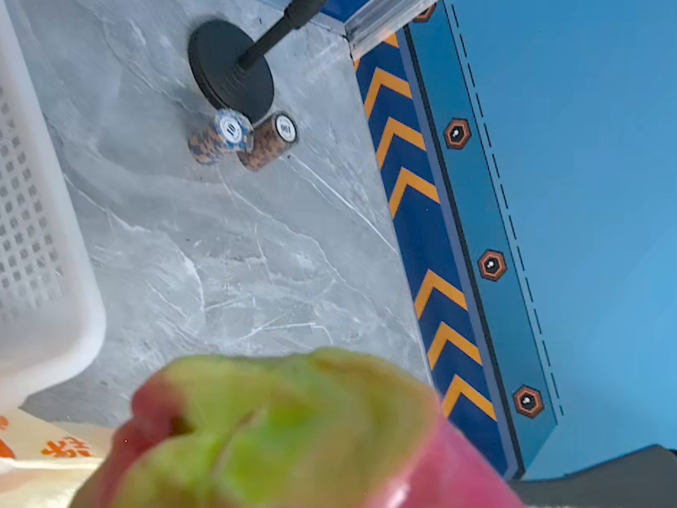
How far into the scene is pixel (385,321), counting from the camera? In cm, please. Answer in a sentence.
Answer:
The camera sees pixel (385,321) at a depth of 74.6 centimetres.
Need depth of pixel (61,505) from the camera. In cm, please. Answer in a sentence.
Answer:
Pixel (61,505) lies at roughly 23.9 centimetres from the camera.
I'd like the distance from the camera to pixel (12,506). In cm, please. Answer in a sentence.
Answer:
In this image, the depth of pixel (12,506) is roughly 22.0 centimetres.
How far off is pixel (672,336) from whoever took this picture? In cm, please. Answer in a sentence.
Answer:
Pixel (672,336) sits 66.5 centimetres from the camera.
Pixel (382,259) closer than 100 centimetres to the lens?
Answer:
yep
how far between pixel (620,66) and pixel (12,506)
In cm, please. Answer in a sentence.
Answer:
Pixel (12,506) lies at a distance from pixel (620,66) of about 76.5 centimetres.
